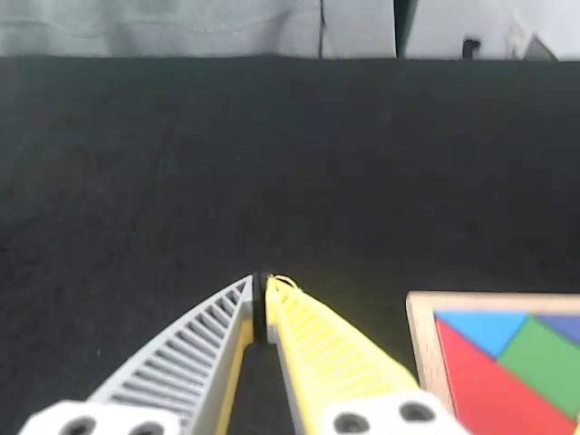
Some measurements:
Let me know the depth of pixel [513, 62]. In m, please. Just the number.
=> 0.396
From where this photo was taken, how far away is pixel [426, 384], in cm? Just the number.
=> 18.6
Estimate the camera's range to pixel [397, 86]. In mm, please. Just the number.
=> 374
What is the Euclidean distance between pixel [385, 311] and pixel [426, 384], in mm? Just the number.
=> 42
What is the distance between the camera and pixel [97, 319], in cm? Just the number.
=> 22.3
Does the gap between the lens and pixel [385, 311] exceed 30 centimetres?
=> no
